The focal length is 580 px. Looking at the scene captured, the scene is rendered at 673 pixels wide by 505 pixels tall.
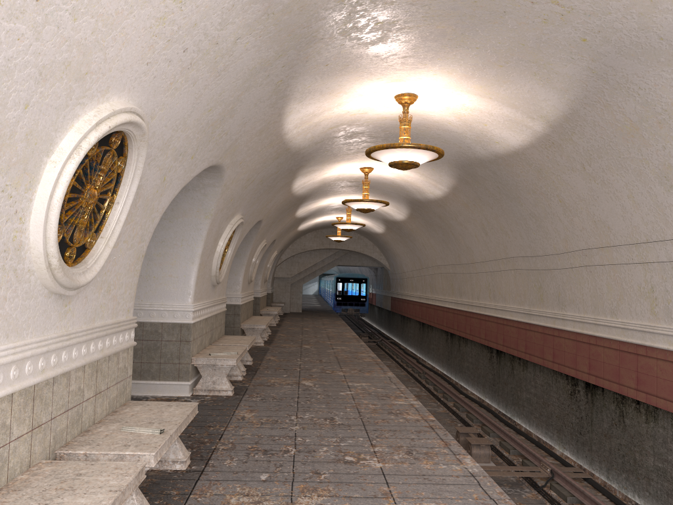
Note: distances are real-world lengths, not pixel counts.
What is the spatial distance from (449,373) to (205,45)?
46.2 feet

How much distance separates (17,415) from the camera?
310cm

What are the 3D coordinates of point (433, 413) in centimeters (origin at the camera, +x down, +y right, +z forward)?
(344, 207, 1247)

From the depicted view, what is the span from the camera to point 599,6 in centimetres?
461

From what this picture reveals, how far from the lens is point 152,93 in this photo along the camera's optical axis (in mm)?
3760

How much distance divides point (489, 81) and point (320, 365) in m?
6.40

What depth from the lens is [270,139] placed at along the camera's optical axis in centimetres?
734

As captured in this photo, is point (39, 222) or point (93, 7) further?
point (39, 222)

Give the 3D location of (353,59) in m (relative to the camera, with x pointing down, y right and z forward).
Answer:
(-1.97, 0.17, 5.94)

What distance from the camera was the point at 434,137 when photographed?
362 inches

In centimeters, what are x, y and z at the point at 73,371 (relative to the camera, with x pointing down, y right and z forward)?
(78, -174, 385)

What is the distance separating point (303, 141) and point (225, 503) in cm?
562

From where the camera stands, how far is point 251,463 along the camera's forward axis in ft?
16.6

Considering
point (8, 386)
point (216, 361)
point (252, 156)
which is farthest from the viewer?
point (216, 361)

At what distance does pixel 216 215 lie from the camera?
7.86 m

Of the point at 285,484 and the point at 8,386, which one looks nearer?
the point at 8,386

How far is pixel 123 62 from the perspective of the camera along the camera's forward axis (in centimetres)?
319

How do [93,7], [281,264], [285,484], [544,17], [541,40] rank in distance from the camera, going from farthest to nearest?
[281,264]
[541,40]
[544,17]
[285,484]
[93,7]

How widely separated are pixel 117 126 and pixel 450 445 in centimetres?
436

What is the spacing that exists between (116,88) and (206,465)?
127 inches

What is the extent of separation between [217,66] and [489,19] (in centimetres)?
252

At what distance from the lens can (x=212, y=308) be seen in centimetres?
958
